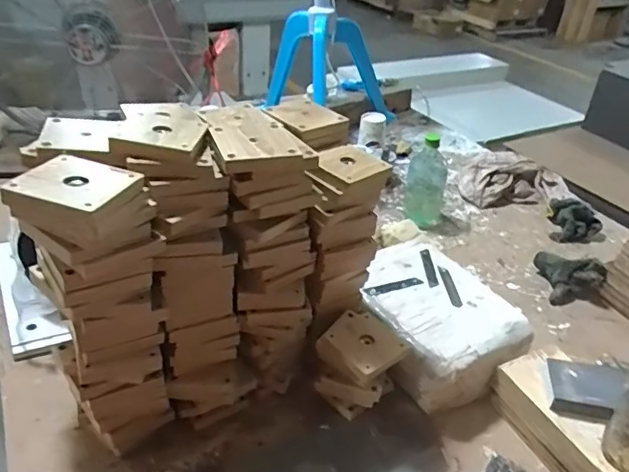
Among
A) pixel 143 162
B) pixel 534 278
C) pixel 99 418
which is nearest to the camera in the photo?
pixel 143 162

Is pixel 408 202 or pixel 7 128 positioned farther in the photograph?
pixel 7 128

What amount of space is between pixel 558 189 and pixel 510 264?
12.15 inches

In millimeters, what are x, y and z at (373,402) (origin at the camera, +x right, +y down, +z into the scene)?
(80, 226, 708)

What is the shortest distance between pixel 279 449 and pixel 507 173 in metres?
0.86

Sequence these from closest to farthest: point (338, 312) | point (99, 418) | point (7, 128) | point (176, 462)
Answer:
point (99, 418) → point (176, 462) → point (338, 312) → point (7, 128)

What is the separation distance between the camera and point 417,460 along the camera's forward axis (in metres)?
0.68

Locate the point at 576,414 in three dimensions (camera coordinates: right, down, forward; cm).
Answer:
(33.2, 22.6, 66.1)

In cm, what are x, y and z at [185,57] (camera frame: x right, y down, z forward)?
(-28.9, -40.2, 117.4)

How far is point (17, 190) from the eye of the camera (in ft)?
1.35

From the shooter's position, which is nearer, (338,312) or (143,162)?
(143,162)

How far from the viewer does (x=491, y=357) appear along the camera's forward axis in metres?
0.73

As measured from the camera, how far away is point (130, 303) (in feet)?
1.67

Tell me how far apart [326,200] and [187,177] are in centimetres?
17.2

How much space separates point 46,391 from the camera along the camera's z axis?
0.70m

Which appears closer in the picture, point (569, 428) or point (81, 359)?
point (81, 359)

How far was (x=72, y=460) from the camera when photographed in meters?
0.62

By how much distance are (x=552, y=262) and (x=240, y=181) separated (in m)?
0.70

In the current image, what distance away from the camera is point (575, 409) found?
0.66 m

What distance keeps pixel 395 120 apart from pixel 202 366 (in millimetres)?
1114

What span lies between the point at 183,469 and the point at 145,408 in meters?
0.10

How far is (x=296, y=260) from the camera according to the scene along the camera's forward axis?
0.64m

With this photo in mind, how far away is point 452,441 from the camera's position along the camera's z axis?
711 mm
